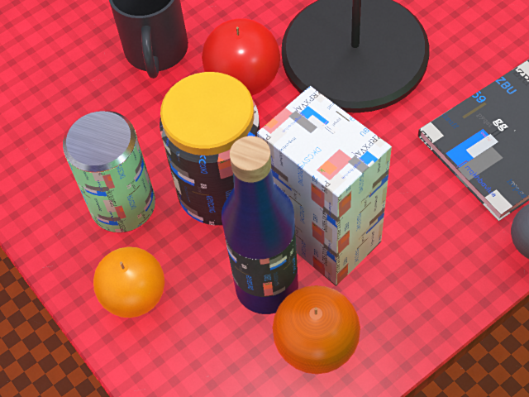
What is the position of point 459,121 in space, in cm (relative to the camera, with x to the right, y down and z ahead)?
(19.8, -7.7, 96.8)

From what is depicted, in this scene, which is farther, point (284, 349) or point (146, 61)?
point (146, 61)

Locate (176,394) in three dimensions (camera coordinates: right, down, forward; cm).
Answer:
(-7.9, 17.6, 85.5)

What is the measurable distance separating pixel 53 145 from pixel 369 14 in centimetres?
36.7

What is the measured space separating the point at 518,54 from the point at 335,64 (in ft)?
0.650

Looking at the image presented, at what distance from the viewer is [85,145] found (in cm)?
84.8

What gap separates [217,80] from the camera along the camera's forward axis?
2.798ft

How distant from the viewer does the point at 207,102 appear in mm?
842

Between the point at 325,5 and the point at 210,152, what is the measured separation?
0.304 m

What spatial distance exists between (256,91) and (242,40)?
0.185 ft

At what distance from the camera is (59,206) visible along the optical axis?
3.151 ft

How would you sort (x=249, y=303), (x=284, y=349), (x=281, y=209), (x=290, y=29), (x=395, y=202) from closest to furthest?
(x=281, y=209)
(x=284, y=349)
(x=249, y=303)
(x=395, y=202)
(x=290, y=29)

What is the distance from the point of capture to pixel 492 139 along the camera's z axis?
955 mm

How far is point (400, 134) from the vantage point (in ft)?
3.218

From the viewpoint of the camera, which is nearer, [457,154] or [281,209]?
[281,209]

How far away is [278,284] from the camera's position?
0.839m

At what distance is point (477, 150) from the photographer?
0.950m
